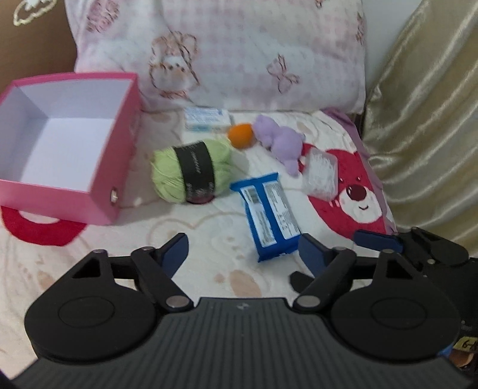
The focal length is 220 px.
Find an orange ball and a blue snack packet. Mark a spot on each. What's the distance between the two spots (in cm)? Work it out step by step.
Orange ball: pixel (241, 134), depth ≈ 36.9 cm
Blue snack packet: pixel (272, 224), depth ≈ 30.9 cm
Difference in the image plane ≈ 14.7 cm
Depth difference = 36.9 - 30.9 = 6.0 cm
Total distance = √(difference in the image plane² + depth difference²) = √(14.7² + 6.0²) = 15.9 cm
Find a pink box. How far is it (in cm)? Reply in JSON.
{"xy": [68, 129], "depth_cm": 31.7}
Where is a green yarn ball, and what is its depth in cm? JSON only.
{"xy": [166, 176], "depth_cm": 26.5}
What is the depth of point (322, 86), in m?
0.42
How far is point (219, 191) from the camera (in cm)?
31.1
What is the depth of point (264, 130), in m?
0.37
